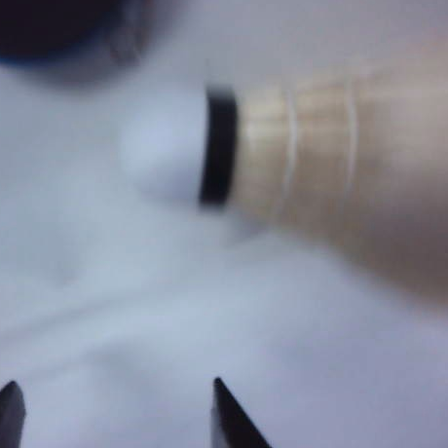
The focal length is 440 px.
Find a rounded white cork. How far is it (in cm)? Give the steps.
Location: (164, 131)
Edges: (158, 197), (167, 89)
Size in the image = sqrt((167 - 158)^2 + (197 - 89)^2) = 108 px
True size ≈ 2.9 cm
Distance from the camera = focal length * true size / size in the image = 440 * 2.9 / 108 = 11.8 cm
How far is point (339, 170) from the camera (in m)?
0.132
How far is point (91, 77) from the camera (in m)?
0.105
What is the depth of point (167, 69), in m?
0.108
